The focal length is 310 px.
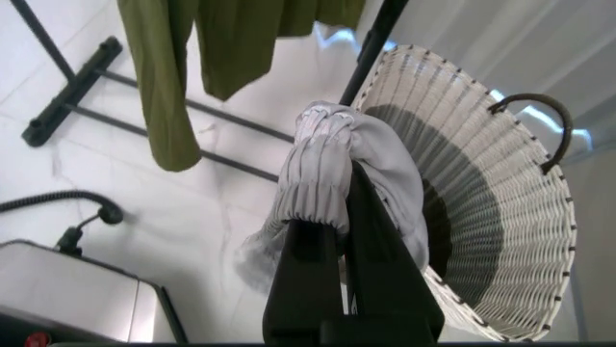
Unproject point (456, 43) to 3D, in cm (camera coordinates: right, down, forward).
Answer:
(55.0, -47.0, 112.5)

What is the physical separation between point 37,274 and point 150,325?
7.82 inches

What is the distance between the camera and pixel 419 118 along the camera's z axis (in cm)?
71.7

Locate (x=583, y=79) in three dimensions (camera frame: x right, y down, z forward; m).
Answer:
(0.947, -0.317, 1.045)

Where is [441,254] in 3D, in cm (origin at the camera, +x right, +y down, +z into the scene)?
(33.7, 20.5, 77.1)

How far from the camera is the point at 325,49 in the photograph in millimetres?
1201

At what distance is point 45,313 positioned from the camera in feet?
1.538

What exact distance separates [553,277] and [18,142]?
1.216m

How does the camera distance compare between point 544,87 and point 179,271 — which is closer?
point 179,271

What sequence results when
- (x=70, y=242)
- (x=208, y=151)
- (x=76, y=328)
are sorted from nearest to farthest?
(x=76, y=328) < (x=70, y=242) < (x=208, y=151)

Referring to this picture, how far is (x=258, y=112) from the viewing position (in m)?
1.011

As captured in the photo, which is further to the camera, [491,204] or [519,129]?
[491,204]

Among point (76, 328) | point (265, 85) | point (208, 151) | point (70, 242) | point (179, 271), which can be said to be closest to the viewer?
point (76, 328)

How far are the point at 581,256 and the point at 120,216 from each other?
135.7 cm

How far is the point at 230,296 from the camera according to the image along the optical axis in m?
0.764

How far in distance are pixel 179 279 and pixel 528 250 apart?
2.444 ft

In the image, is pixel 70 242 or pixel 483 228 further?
pixel 483 228

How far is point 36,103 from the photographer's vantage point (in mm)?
868

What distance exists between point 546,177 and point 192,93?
3.074 feet

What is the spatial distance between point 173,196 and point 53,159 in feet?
1.077

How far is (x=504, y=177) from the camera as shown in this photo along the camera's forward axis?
608mm

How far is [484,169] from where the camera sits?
2.128 ft

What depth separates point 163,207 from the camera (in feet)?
2.694
